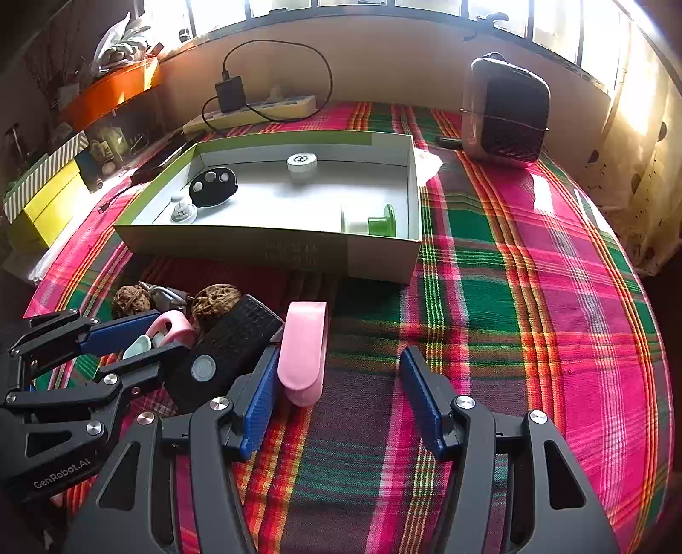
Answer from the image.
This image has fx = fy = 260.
When the power strip is the comparison point, does the small heater sit closer to the camera or farther from it?
a) farther b) closer
b) closer
If the robot picked up the small heater and carried it to the pink clip, would that object end up farther from the camera or closer to it than where it started?
a) farther b) closer
b) closer
Would the pink clip be narrow enough to fit between fingers spread 30 mm apart?
a) Yes b) No
a) Yes
If the pink clip were picked up and set down at the small heater, which way would it have moved across the image: left or right?
a) right b) left
a) right
